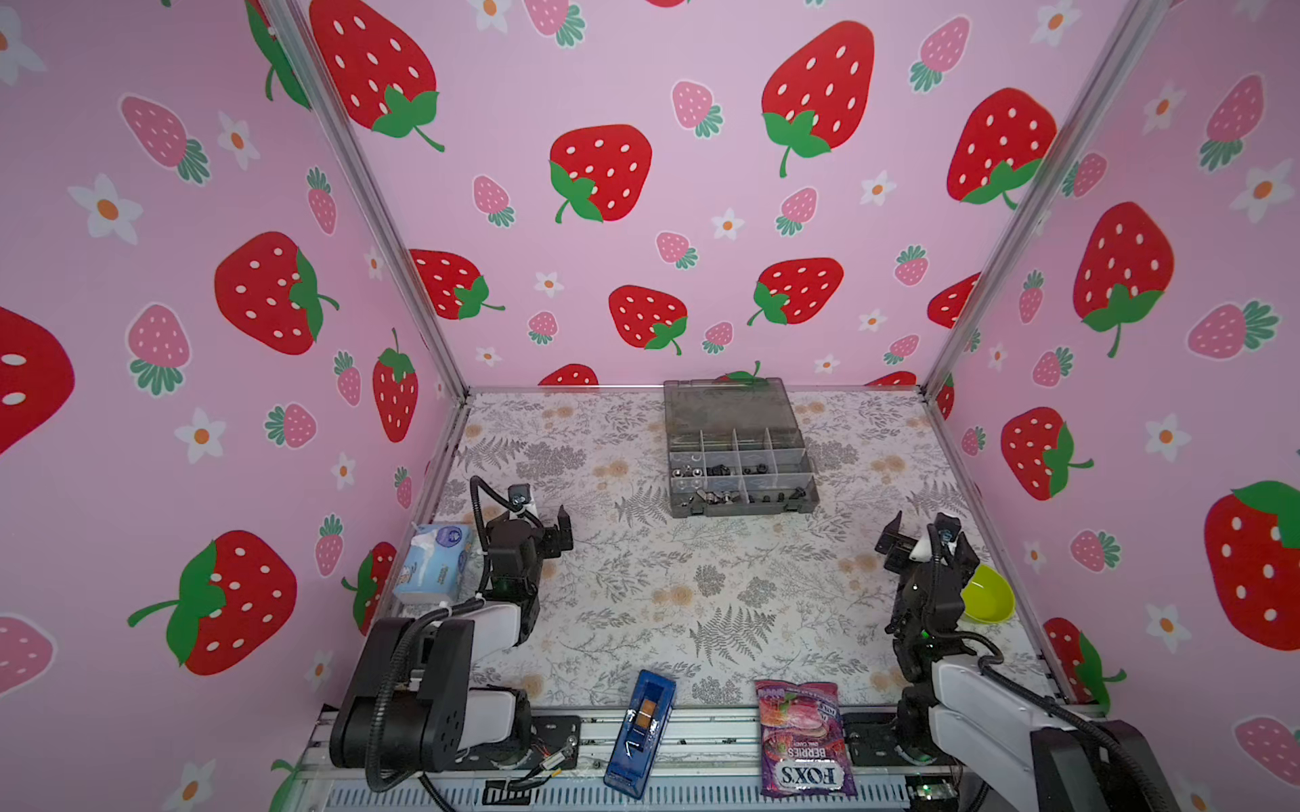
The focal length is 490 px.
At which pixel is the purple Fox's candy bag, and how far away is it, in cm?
(806, 751), 72.2 cm
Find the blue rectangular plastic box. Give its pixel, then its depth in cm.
(640, 730), 71.8 cm
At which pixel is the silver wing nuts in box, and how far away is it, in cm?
(713, 497), 102.3 cm
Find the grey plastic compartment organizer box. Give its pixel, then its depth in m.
(738, 446), 1.152 m
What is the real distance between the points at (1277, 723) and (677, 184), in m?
1.085
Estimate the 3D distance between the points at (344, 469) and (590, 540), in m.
0.445
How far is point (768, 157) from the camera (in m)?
0.855
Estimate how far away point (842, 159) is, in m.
0.854
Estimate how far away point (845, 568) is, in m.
0.937
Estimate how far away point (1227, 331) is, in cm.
59.5
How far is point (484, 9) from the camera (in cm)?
70.8
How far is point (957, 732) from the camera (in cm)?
59.9
